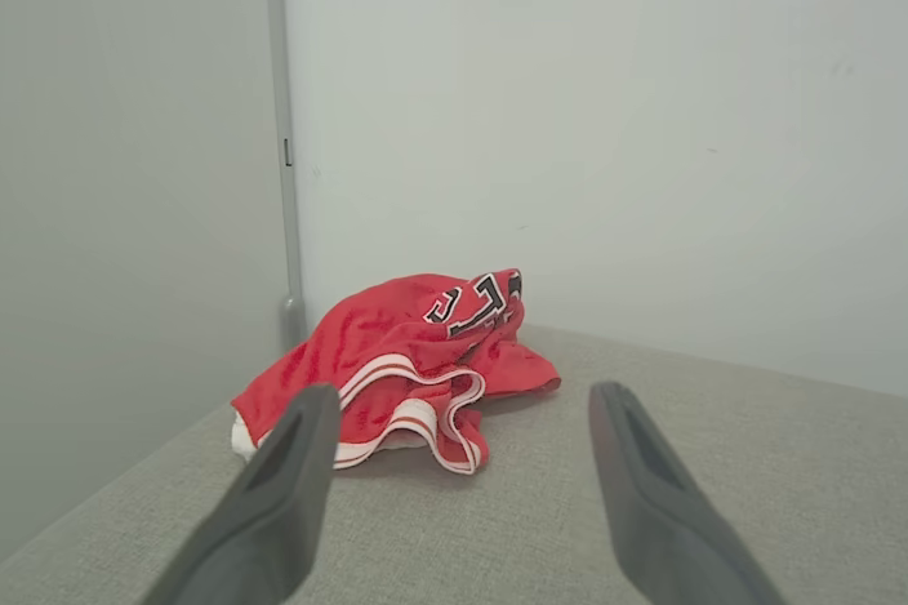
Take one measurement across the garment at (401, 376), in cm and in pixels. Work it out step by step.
Physical size ≈ 20.4 cm
Opposite edges: (250, 385), (553, 368)
Apparent size = √((553 - 250)² + (385 - 368)²) = 303 px
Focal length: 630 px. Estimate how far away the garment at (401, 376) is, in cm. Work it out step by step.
Distance from the camera = focal length · physical size / apparent size = 630 · 20.4 / 303 = 42.4 cm
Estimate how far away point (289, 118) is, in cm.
83.8
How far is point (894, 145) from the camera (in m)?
0.613
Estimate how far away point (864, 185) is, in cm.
63.6
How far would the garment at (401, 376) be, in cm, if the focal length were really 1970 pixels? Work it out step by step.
Distance from the camera = focal length · physical size / apparent size = 1970 · 20.4 / 303 = 132.6 cm
